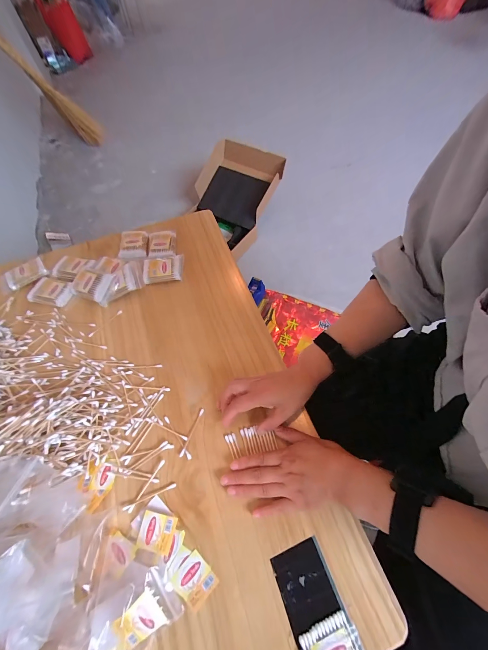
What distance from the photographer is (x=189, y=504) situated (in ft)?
1.040

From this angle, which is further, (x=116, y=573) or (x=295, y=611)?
(x=116, y=573)

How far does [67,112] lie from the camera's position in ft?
6.639

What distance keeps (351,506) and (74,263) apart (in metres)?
0.633

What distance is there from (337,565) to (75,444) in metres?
0.372

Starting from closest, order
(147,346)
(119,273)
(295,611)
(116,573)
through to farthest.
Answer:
(295,611) < (116,573) < (147,346) < (119,273)

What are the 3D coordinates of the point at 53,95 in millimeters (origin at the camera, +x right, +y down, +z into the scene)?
(-1333, -1596, 1972)

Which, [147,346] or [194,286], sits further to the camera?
[194,286]

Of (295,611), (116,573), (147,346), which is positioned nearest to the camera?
(295,611)

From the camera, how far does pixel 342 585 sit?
261mm

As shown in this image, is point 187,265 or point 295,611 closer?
point 295,611

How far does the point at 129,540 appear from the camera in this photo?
294mm

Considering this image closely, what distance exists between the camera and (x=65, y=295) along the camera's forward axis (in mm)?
517

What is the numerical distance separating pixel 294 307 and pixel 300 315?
0.053m

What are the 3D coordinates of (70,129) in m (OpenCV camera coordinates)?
(-1.325, -1.482, 2.123)

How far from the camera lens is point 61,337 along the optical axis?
1.547 ft

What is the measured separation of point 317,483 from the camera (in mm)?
281

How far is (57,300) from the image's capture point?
512 mm

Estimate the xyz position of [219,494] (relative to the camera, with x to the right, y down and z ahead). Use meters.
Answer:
(-0.032, 0.226, 0.320)

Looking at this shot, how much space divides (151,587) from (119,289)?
44.7 cm

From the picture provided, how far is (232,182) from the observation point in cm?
142.5

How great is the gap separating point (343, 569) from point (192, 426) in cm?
25.2

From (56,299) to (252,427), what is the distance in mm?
451
